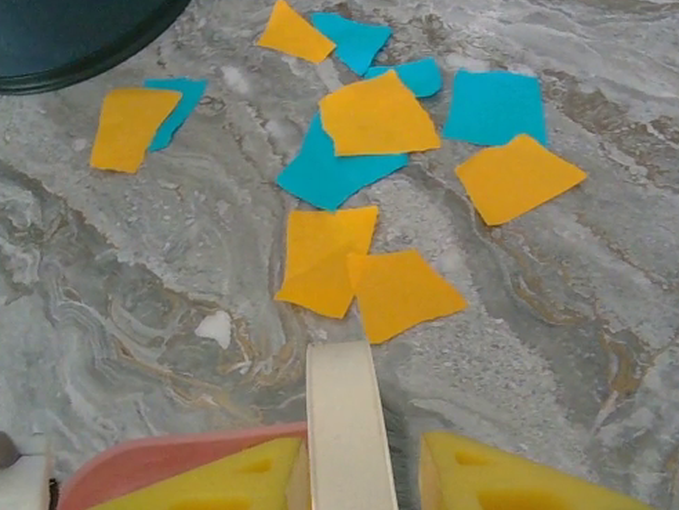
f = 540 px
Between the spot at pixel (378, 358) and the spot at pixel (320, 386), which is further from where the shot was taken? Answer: spot at pixel (378, 358)
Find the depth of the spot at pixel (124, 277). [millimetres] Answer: 312
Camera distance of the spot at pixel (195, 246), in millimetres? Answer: 312
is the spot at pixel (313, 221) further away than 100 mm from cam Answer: yes
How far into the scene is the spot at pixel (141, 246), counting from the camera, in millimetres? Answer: 320
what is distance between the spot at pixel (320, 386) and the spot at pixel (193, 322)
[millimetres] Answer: 145
